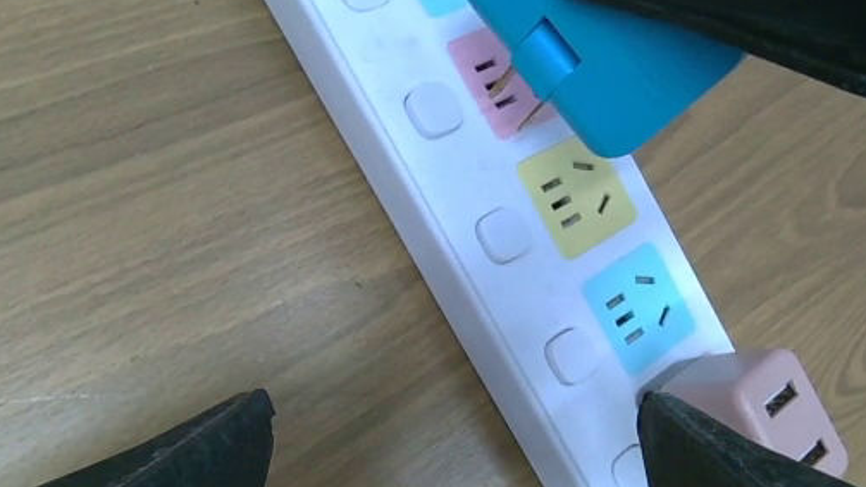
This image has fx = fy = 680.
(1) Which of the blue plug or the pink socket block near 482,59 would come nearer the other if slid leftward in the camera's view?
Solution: the blue plug
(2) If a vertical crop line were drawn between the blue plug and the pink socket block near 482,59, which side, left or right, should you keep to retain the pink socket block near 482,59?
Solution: left
